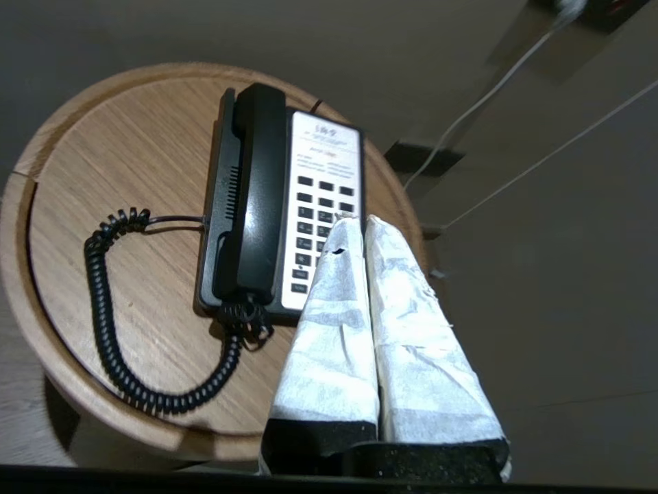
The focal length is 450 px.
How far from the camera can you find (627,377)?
827 mm

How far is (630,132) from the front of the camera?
32.76 inches

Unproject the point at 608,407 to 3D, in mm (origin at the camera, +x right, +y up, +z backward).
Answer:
(542, -312, -858)

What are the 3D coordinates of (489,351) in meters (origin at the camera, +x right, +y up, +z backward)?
(0.410, -0.268, -1.135)

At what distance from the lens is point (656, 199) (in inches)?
31.13

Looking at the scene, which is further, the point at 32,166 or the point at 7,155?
the point at 7,155

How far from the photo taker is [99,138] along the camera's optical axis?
40.2 cm

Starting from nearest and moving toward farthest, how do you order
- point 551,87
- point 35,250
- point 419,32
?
point 35,250
point 419,32
point 551,87

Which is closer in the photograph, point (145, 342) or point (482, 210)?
point (145, 342)

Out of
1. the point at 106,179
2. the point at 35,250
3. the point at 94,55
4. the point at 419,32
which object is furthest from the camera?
the point at 419,32

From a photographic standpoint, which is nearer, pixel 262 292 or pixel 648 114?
pixel 262 292

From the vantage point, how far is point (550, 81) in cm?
74.6

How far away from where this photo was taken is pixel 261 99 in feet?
1.318

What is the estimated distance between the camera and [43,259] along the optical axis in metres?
0.337

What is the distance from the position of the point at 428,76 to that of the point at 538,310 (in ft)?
1.991

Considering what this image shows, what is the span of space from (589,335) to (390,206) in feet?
2.066

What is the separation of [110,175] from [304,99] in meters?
0.234

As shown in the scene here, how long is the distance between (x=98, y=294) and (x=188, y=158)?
164 mm

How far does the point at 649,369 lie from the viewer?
2.593 ft

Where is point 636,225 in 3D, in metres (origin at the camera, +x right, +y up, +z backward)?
(0.564, 0.039, -0.820)

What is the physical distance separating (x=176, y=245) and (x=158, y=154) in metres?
0.097

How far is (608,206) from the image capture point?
0.868m

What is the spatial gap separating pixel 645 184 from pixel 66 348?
3.038ft
